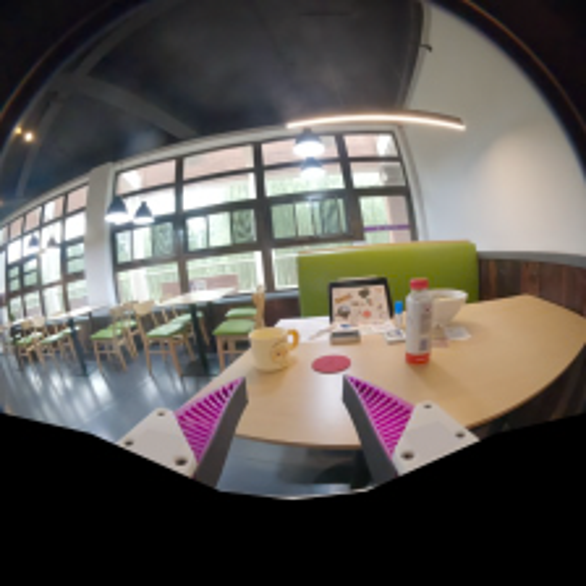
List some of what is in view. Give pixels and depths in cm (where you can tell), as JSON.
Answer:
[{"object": "red coaster", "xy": [330, 364], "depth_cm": 49.5}, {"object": "wooden table", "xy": [498, 354]}, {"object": "cream jug", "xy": [273, 346], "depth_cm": 47.5}, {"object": "green booth bench", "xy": [367, 268], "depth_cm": 133.5}]

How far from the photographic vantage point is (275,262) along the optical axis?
314.4 centimetres

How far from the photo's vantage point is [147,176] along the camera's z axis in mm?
2793

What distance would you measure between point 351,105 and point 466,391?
3.524 m

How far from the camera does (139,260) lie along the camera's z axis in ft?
9.690

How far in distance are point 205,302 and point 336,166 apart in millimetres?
2547

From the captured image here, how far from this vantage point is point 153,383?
178.6 centimetres

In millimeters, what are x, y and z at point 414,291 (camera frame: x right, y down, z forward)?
(248, 0, 427)

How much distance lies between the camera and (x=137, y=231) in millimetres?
2887

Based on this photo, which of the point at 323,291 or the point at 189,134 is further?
the point at 189,134

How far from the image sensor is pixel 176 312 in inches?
112.29

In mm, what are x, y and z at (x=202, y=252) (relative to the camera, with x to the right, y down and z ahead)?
(-1331, -570, 3103)

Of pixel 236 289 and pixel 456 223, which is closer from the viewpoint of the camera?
pixel 456 223

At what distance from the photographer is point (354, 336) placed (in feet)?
2.053

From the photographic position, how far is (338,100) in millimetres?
2242

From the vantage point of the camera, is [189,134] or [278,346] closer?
[278,346]

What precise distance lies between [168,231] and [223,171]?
122.1cm

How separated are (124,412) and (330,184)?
357.3 centimetres
